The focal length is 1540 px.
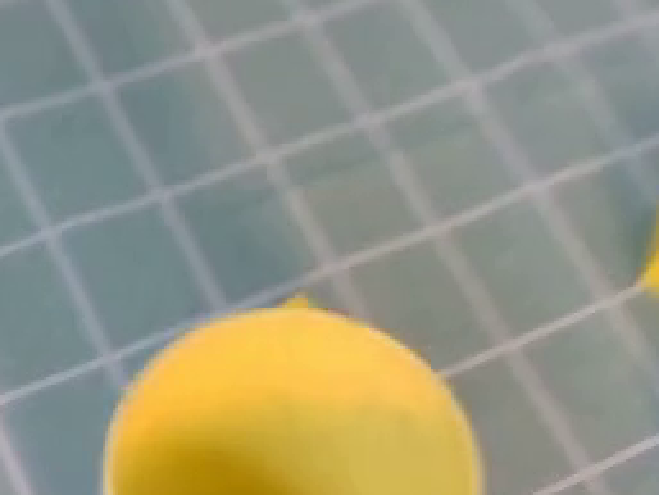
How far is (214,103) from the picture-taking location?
50.7 centimetres

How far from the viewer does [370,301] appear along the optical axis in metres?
0.48

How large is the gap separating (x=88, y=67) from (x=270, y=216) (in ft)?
0.26

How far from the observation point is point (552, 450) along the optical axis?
0.46m

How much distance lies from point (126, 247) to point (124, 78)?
0.06 m

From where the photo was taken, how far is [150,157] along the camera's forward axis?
49.2cm

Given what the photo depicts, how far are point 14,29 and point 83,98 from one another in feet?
0.12

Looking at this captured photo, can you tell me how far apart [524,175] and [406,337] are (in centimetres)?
7.6

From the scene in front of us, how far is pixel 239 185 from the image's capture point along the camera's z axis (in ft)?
1.62

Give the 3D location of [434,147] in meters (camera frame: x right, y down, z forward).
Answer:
(0.035, -0.033, 0.513)

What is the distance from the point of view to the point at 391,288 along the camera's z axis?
0.48m

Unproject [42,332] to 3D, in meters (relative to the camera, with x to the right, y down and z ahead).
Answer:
(-0.085, 0.025, 0.455)

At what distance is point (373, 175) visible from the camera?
503 millimetres

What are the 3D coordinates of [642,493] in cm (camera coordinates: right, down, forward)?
(9.2, 7.3, 46.1)

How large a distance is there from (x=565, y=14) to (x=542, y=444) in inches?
6.62

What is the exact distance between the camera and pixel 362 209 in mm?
496

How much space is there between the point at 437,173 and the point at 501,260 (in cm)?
3.7

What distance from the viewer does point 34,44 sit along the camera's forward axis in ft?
1.66
